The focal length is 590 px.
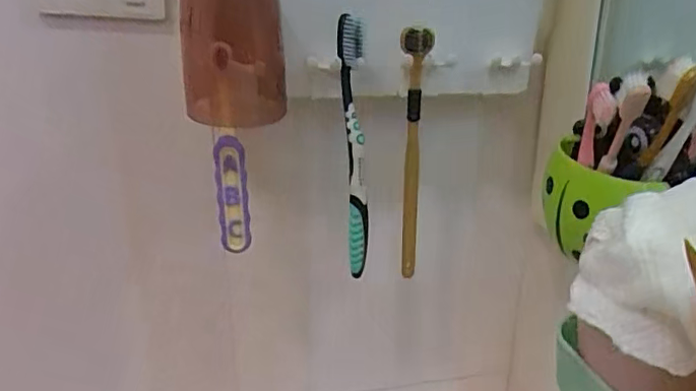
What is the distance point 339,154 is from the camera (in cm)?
47.3

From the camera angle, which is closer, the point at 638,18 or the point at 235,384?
the point at 638,18

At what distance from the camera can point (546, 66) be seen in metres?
0.490

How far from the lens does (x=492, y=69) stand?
0.413 metres

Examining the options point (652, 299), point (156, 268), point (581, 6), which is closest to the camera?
point (652, 299)

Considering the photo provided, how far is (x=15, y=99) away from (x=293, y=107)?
20.9cm

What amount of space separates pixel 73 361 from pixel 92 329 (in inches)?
1.45

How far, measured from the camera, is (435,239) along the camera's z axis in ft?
1.854

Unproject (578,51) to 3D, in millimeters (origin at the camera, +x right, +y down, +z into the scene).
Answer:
(197, -124, 493)

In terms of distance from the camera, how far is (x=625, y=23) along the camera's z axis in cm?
42.8

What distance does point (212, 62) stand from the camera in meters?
0.375

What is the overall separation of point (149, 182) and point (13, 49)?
129 millimetres

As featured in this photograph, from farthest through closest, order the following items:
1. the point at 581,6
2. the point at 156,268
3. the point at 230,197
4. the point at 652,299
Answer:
the point at 156,268
the point at 581,6
the point at 230,197
the point at 652,299

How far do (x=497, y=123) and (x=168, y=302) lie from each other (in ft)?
1.076

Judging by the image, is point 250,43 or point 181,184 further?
point 181,184

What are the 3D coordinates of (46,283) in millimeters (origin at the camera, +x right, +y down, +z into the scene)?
(-254, 76, 524)

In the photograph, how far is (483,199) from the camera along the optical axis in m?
0.534

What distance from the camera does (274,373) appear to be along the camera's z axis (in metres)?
0.586

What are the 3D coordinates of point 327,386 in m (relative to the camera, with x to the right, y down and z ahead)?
(-0.020, 0.196, 0.599)

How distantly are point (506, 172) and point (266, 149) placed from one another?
0.683ft

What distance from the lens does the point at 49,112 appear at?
46.9 cm

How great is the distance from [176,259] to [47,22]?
204mm

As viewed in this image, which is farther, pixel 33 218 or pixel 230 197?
pixel 33 218
